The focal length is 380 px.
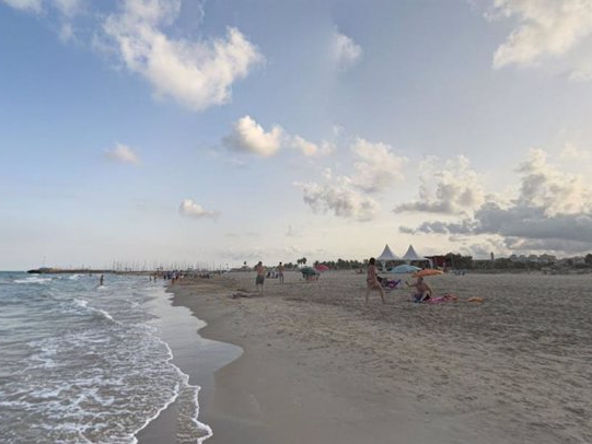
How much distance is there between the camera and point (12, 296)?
107ft

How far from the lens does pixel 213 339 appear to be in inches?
449

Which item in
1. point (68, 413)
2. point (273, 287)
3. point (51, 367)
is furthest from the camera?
point (273, 287)

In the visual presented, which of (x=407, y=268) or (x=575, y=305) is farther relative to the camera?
(x=407, y=268)

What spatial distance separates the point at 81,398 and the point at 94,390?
16.3 inches

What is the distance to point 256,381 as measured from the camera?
22.5 feet

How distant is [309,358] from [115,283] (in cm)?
7516

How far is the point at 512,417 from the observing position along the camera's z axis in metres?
4.82

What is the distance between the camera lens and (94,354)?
9608mm

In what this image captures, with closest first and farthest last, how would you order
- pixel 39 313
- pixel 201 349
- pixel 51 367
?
1. pixel 51 367
2. pixel 201 349
3. pixel 39 313

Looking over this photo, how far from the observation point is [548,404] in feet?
17.1

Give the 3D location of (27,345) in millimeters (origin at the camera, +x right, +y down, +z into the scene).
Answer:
(-8055, 3714, 10979)

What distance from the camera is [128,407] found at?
578 centimetres

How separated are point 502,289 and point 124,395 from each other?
24.6 meters

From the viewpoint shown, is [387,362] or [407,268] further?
[407,268]

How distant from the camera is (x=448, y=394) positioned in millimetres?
5645

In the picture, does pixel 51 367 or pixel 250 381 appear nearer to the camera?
pixel 250 381

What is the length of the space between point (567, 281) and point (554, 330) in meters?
28.9

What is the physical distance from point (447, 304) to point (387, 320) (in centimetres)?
539

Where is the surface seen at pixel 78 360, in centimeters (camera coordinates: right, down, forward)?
(-534, 341, 902)

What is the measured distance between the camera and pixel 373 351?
8288 millimetres

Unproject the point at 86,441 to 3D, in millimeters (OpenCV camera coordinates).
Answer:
(-2642, 2777, 4653)

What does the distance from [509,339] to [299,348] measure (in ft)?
16.3
